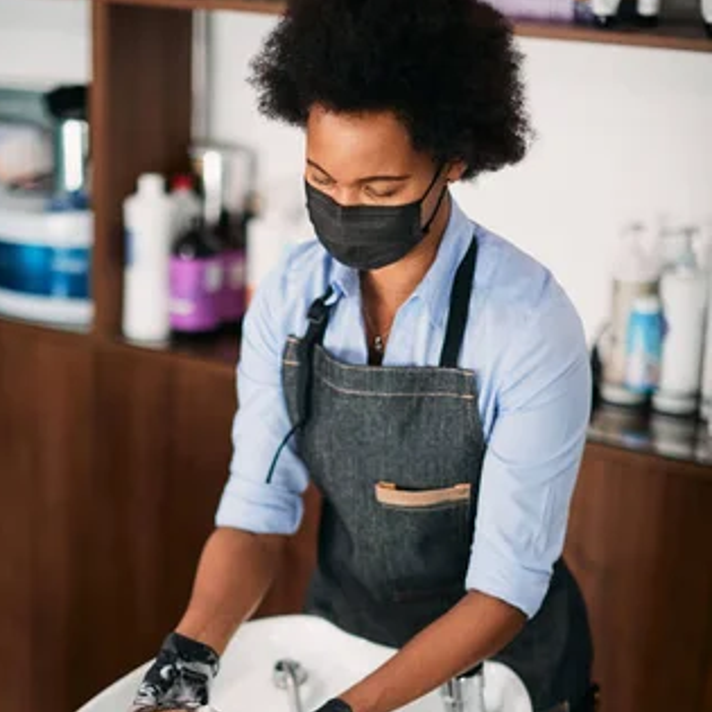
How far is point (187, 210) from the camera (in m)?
2.764
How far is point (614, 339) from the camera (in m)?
2.414
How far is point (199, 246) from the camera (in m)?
2.742
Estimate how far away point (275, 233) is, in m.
2.719
